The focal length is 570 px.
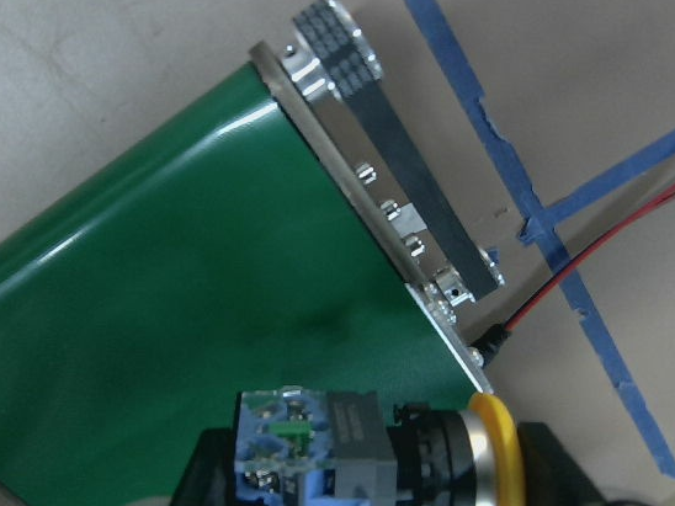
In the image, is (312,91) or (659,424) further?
(659,424)

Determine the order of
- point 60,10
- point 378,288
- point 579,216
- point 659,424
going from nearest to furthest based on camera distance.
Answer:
point 378,288 → point 60,10 → point 579,216 → point 659,424

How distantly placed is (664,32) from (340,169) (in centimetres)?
15.3

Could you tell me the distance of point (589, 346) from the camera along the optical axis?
0.912ft

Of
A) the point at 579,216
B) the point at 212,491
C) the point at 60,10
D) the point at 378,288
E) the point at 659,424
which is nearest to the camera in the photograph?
the point at 212,491

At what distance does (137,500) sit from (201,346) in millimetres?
66

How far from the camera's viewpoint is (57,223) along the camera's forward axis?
0.521ft

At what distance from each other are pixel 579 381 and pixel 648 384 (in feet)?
0.122

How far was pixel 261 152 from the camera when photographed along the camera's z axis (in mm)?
152

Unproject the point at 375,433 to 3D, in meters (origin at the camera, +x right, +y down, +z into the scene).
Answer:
(0.009, 0.045, 0.142)

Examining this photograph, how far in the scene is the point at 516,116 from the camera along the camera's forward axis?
0.749ft

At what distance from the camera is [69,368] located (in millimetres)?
173

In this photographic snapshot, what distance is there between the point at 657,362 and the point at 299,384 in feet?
0.653

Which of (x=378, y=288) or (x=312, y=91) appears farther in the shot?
(x=378, y=288)

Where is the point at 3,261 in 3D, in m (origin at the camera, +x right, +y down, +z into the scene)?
(-0.096, 0.002, 0.162)

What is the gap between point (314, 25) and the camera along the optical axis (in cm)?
14.5

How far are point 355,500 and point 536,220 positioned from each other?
0.158 m

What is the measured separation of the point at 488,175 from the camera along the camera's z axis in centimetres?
23.7

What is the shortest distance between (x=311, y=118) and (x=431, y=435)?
0.087 meters

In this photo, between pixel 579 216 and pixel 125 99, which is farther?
pixel 579 216

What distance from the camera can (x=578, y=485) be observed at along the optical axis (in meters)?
0.119

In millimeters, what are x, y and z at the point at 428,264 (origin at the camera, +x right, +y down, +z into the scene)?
(33, 4, 207)

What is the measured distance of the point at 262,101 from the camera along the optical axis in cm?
14.7
